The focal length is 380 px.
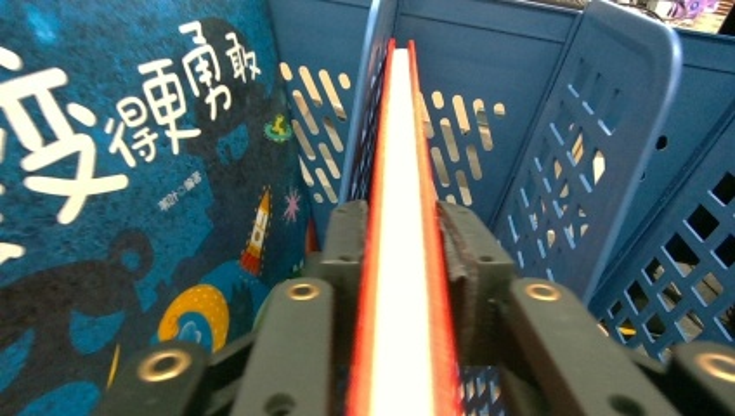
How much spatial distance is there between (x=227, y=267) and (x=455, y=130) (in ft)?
0.440

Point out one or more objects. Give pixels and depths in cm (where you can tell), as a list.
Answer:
- thin red-covered book (399, 241)
- blue picture book (130, 200): 11.2 cm

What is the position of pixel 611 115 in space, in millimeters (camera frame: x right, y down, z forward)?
(82, -31, 125)

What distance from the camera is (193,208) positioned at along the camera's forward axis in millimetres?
139

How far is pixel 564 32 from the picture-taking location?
0.551ft

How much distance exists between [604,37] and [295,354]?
0.154 m

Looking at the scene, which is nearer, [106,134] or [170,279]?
[106,134]

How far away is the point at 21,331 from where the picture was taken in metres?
0.086

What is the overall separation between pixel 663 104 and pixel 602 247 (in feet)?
0.140

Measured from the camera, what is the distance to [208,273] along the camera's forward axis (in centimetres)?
15.0

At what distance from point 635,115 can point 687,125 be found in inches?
4.11

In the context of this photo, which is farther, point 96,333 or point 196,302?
point 196,302

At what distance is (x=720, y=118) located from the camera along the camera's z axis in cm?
17.6

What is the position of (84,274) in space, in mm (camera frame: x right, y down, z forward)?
(-75, 18, 100)

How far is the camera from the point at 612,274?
23.6 cm

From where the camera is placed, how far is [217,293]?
0.511ft

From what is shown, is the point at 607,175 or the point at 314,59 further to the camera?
the point at 314,59

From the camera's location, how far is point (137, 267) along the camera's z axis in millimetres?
116
